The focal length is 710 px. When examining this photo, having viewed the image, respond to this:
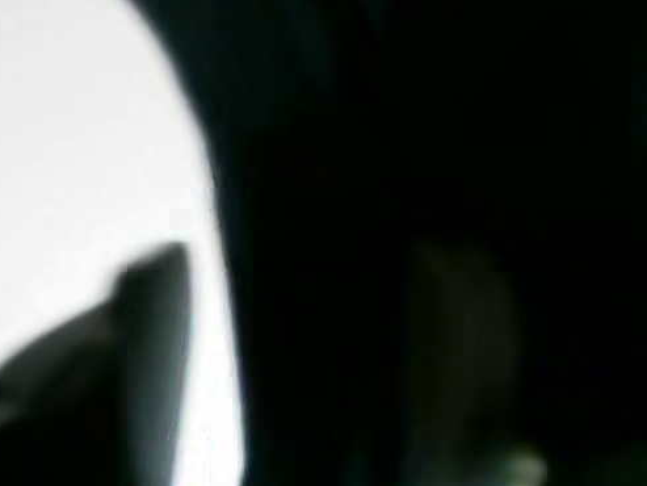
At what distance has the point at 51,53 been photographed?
0.126 meters

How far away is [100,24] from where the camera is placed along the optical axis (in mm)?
121

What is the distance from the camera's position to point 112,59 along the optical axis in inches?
4.78

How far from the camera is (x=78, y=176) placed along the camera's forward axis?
0.416 ft

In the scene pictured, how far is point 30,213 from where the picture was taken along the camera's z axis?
131mm

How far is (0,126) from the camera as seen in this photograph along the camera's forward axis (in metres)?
0.131

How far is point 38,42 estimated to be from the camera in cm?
12.6

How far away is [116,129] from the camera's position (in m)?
0.123

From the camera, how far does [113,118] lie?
0.403 feet
